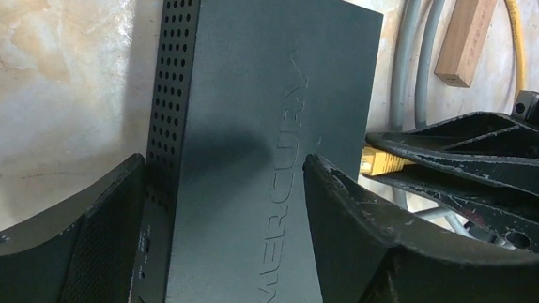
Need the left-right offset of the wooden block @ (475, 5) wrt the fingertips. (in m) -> Taken left-right from the claw, the wooden block @ (475, 5) is located 0.162 m right.
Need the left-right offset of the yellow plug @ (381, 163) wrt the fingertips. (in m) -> Taken left-right from the claw, the yellow plug @ (381, 163) is located 0.083 m right.
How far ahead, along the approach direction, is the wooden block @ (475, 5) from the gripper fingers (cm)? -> The fingertips would draw level with the wooden block @ (475, 5) after a forward move of 14.1 cm.
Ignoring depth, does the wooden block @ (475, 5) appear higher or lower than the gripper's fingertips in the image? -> The wooden block @ (475, 5) is higher in the image.
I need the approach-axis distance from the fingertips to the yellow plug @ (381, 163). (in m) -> Ignoring sideways offset, the yellow plug @ (381, 163) is ahead of the fingertips along the gripper's axis by 0.037 m.
